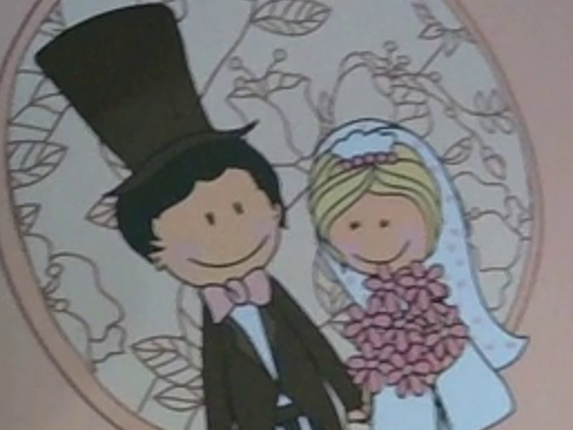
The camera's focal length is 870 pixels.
Let me check the distance from the spot at x=420, y=377 to the spot at x=163, y=172. I need it in m. Round it.
about 0.07 meters
How far from the spot at x=393, y=424 is the spot at x=105, y=397 (m)? Round it.
about 0.06 meters
Straight-line distance, the spot at x=529, y=83 to the spot at x=101, y=230 (m)? Round it.
about 0.10 meters
Estimate the distance from the camera to the spot at x=105, y=397. I need it in m. Round it.
about 0.15 meters
The spot at x=529, y=83 or the spot at x=163, y=172, which one's closer?
the spot at x=163, y=172
How far away does the spot at x=101, y=230 sit from the point where this was shot (m)? Round it.
about 0.16 meters
